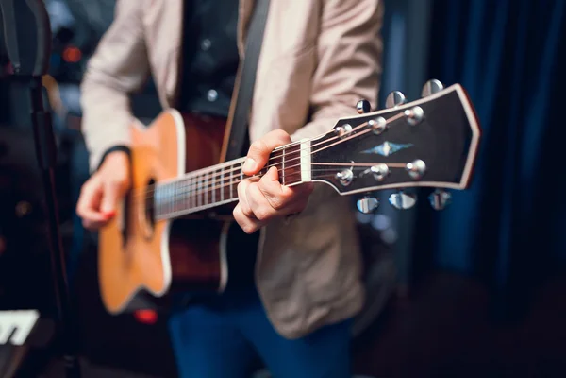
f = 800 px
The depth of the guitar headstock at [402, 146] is 32.2 inches.
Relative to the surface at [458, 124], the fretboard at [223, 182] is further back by 8.8 inches.
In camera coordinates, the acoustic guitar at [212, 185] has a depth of 40.1 inches.
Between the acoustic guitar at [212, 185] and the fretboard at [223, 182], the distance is 1.1 inches.
